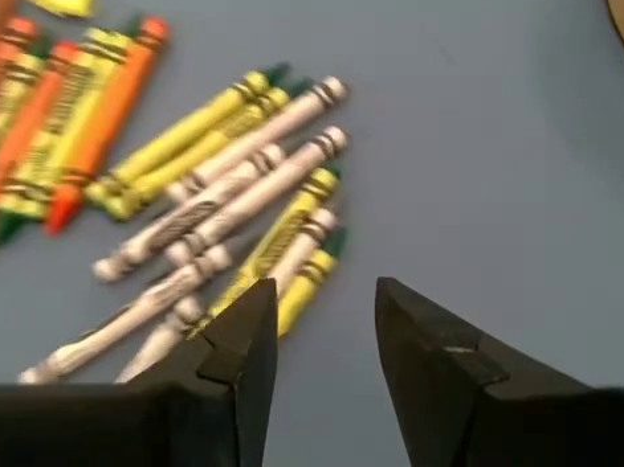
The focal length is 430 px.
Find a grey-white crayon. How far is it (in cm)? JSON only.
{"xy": [70, 356], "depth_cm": 14.4}
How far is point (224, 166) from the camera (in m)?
0.161
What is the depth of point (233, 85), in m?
0.172
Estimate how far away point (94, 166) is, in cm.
15.9
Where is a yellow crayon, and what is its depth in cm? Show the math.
Location: (171, 143)
Edges: (90, 199), (283, 63)
Size in pixels = sqrt((283 - 90)^2 + (199 - 63)^2) = 236 px
True size: about 9.1 cm
Depth = focal length * true size / size in pixels = 430 * 9.1 / 236 = 16.6 cm
